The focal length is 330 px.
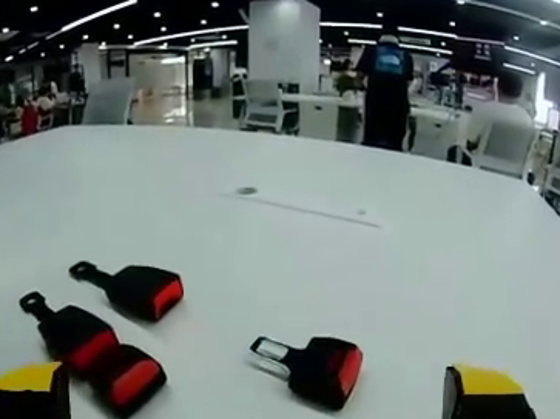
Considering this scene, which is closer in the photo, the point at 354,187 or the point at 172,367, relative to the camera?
the point at 172,367

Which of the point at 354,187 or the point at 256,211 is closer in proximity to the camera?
the point at 256,211

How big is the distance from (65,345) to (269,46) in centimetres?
591.1

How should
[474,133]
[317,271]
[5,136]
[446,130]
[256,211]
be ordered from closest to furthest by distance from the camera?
[317,271]
[256,211]
[474,133]
[446,130]
[5,136]

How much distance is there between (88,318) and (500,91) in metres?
3.523

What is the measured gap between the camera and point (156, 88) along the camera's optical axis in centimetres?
581.9

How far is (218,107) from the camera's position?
5.657 metres

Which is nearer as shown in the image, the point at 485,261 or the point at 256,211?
the point at 485,261

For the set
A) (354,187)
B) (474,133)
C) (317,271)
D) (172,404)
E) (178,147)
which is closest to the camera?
(172,404)

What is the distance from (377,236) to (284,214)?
0.158 meters

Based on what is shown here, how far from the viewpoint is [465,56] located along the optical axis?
9.068 feet

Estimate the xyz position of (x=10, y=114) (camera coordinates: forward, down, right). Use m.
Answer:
(3.828, -1.667, -4.339)

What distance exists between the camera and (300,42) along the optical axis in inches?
201.84

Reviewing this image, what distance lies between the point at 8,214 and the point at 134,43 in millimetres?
7014

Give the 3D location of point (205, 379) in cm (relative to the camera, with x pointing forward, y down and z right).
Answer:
(23.6, 13.9, -5.8)

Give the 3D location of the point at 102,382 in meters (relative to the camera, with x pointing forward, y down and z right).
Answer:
(0.188, 0.127, -0.127)

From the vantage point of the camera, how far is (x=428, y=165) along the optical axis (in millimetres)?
953

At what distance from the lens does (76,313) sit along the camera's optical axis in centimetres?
24.6

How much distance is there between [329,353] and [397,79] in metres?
2.793

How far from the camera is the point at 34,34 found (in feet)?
15.205

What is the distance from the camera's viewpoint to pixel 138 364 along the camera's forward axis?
20.8cm

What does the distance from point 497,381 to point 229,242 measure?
403 millimetres

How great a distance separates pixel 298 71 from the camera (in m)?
5.302
